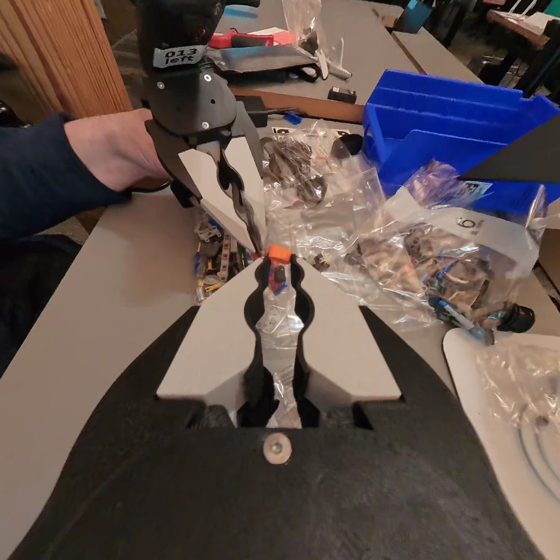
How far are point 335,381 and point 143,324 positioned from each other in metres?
0.23

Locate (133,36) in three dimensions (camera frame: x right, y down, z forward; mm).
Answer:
(-1633, -2694, 2684)

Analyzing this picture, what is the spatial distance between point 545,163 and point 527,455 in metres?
0.27

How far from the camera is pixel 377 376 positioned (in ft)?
0.22

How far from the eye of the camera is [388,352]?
0.247 feet

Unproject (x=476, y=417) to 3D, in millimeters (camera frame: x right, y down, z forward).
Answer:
(180, 126, 219)

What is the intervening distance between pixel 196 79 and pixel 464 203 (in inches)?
13.19

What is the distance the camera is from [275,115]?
501 mm

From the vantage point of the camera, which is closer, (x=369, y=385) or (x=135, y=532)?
(x=135, y=532)

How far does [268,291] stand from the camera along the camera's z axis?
27.3 centimetres

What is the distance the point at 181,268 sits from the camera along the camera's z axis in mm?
278

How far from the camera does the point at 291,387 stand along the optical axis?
0.21m

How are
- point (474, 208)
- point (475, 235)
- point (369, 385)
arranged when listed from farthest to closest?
point (474, 208) → point (475, 235) → point (369, 385)

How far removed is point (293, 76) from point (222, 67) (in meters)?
0.17

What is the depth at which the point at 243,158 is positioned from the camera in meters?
0.22

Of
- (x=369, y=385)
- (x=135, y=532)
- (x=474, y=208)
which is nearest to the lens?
(x=135, y=532)

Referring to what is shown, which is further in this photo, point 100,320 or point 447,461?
point 100,320

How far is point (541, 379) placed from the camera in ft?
0.80

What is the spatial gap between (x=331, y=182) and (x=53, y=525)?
39.0 cm

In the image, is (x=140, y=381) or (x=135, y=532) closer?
(x=135, y=532)

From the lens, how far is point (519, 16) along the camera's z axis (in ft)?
6.11

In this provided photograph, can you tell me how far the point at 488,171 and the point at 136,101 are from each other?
240.2 cm

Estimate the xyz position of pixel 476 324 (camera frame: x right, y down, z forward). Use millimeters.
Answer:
(208, 48, 255)
